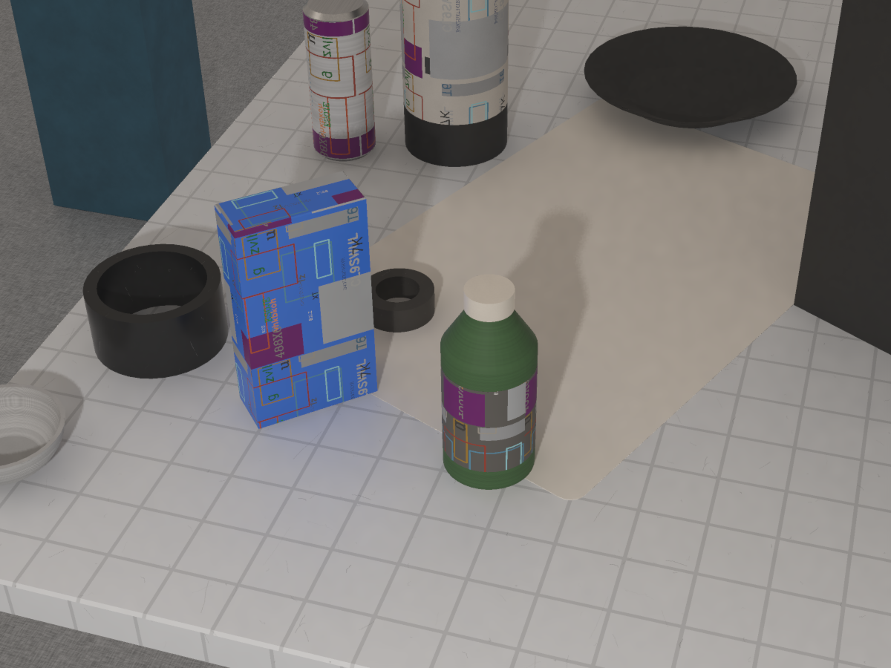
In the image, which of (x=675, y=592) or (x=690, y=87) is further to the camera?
(x=690, y=87)

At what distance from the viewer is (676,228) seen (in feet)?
3.73

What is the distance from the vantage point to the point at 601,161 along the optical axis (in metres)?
1.22

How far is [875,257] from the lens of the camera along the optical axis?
980 millimetres

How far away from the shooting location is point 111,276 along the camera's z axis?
1028 mm

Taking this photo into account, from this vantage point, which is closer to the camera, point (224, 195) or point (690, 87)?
point (224, 195)

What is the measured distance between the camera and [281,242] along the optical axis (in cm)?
87.9

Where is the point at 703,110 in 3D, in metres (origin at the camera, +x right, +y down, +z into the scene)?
(0.227, -0.196, 1.277)

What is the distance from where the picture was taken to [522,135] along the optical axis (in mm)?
1257

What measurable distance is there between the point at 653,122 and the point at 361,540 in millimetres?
555

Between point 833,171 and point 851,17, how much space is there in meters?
0.11

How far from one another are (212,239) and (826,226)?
1.526ft

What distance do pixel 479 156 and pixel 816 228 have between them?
1.047 ft

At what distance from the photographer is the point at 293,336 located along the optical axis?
924 millimetres

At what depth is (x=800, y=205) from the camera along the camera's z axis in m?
1.16

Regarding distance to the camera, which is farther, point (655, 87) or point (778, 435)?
point (655, 87)

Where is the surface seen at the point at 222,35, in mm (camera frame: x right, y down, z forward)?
(-529, -709, 3445)
